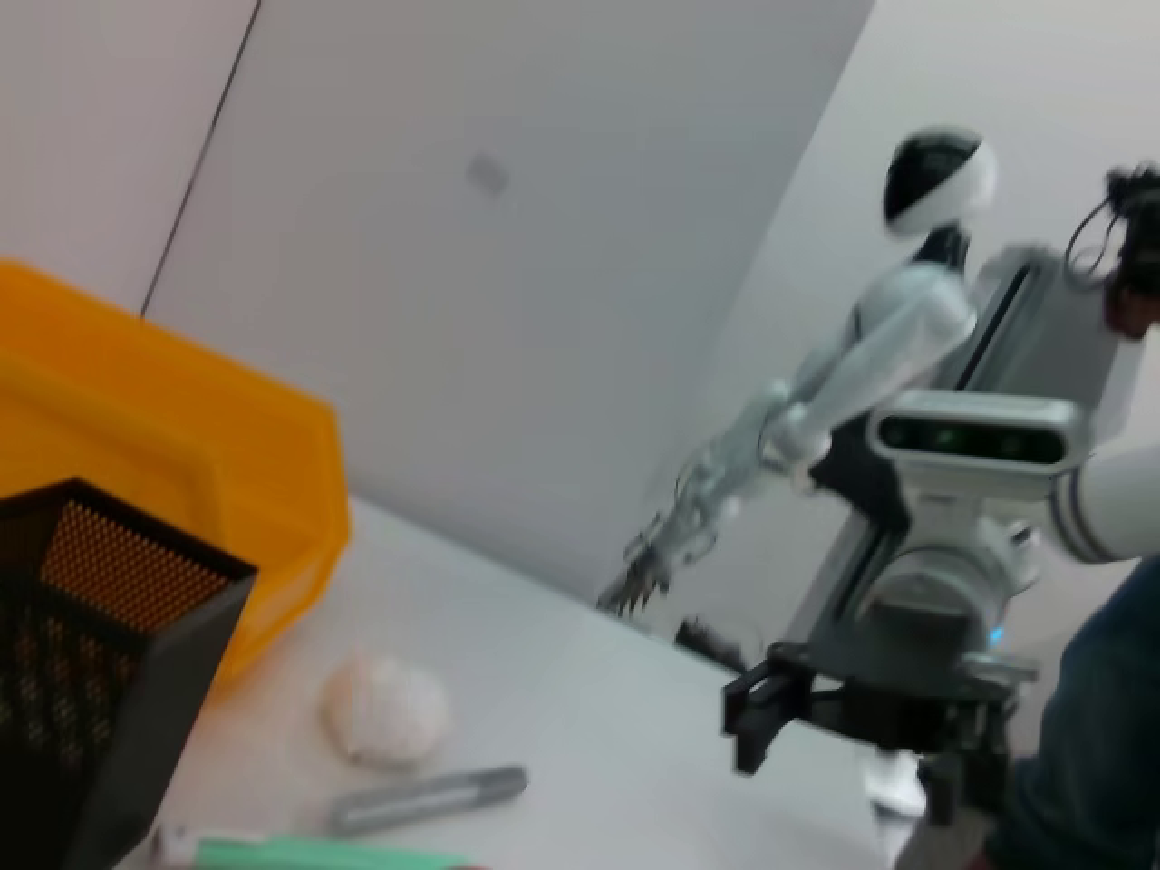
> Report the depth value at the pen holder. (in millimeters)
300 millimetres or so.
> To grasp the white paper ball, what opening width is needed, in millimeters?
About 55 millimetres, judging by the image.
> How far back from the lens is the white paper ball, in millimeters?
It's about 475 millimetres away.
